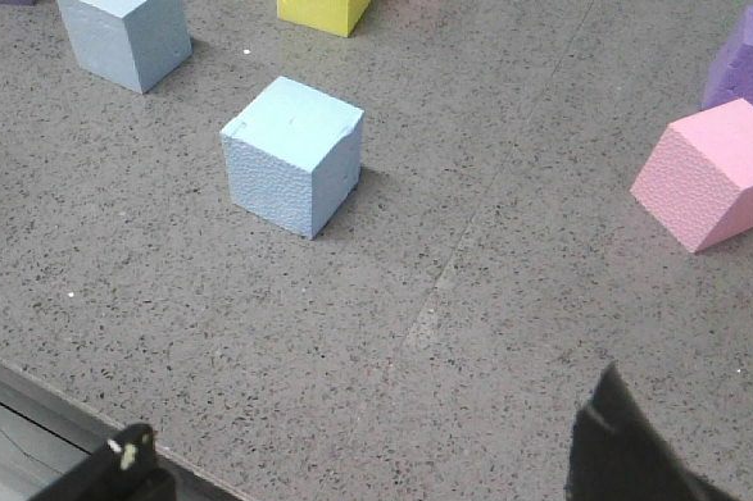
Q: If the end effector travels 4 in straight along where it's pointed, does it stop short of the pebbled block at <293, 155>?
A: yes
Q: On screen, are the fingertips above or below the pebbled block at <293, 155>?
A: In the photo, the fingertips are below the pebbled block at <293, 155>.
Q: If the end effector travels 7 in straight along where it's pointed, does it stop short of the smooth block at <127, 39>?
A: yes
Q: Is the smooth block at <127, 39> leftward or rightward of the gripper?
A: That's left.
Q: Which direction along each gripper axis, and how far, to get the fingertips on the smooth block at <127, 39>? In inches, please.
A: Shift 6.1 in left, 3.2 in up and 13.9 in forward.
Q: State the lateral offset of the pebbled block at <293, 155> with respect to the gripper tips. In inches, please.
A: 1.5 in left, roughly.
